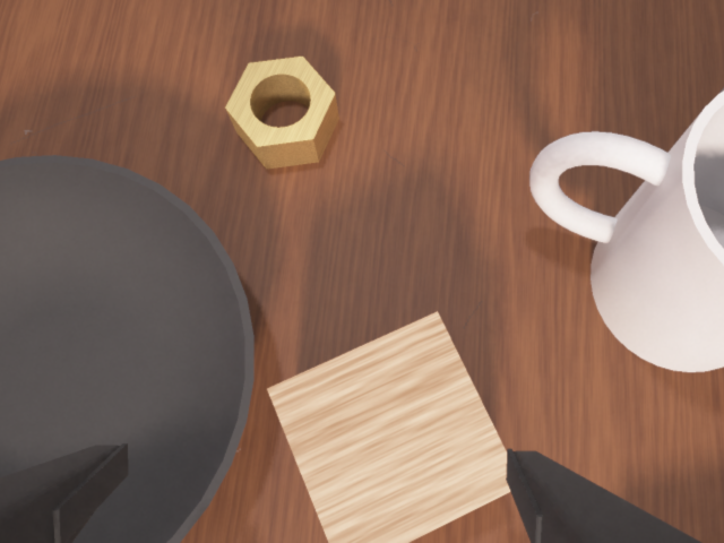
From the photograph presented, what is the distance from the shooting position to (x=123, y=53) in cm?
30.9

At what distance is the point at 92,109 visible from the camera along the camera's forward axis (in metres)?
0.30

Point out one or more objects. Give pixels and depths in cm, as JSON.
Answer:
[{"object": "bowl", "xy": [82, 337], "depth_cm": 26.7}, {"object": "block", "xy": [391, 437], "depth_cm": 19.8}, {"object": "nut", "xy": [273, 91], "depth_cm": 28.9}]

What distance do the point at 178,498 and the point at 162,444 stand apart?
0.088 feet

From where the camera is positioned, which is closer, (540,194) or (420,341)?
(420,341)

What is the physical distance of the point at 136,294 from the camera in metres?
0.27

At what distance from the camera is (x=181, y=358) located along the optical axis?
0.856ft

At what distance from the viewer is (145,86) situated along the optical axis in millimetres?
304

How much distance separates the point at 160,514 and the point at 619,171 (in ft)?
0.72

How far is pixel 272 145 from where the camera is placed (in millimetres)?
270

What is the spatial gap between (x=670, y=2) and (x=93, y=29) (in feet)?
0.86

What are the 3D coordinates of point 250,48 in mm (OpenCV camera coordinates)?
(-50, -100, 307)

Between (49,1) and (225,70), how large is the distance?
0.09 metres

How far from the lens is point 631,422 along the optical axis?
25.0 cm

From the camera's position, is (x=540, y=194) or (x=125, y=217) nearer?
(x=540, y=194)

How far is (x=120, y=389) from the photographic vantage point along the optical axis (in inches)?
10.25

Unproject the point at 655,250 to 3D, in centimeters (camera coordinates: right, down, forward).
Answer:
(9.0, -0.6, 20.2)
